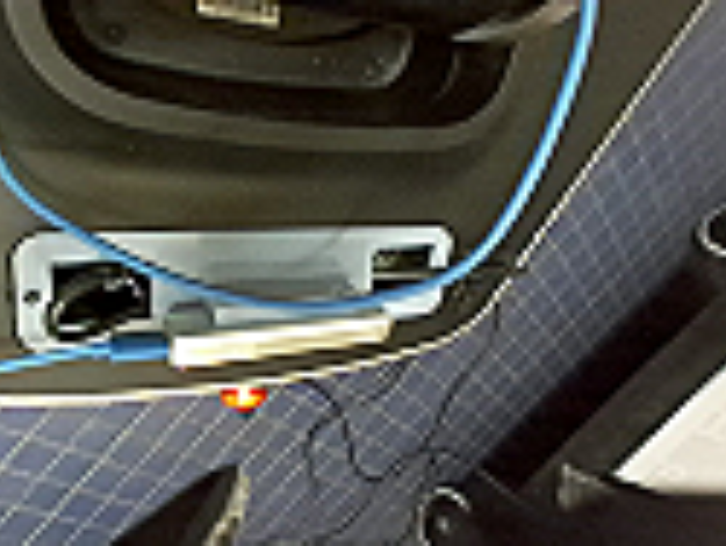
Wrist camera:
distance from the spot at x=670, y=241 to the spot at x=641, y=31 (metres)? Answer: about 0.870 metres
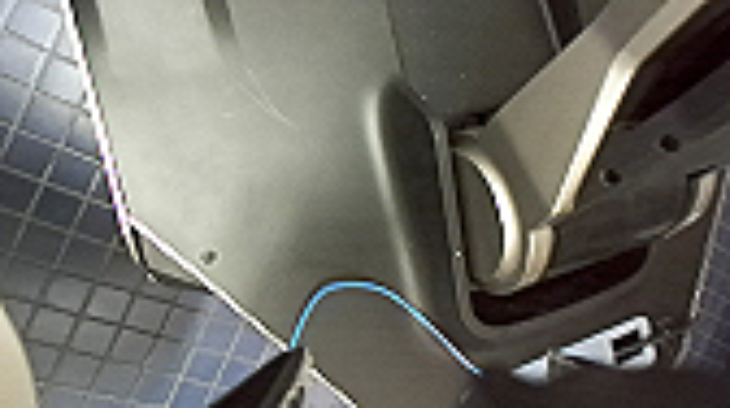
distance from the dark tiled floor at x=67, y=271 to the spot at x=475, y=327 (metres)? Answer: about 0.534 metres
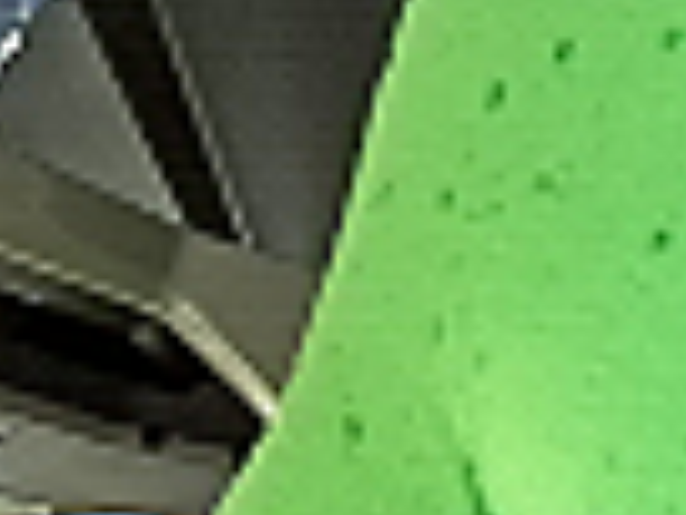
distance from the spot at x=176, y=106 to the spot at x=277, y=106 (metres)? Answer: about 0.070 metres
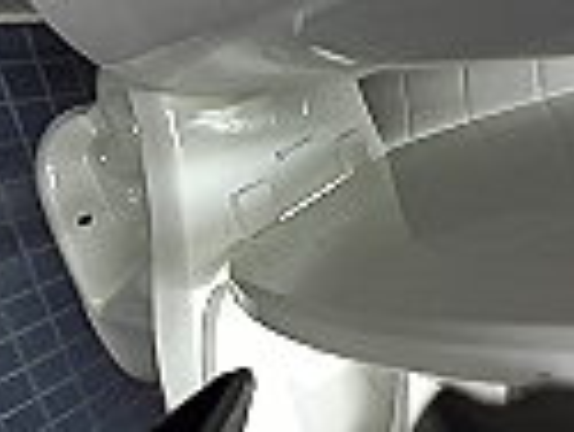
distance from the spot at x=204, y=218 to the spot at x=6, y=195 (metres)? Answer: about 0.415 metres
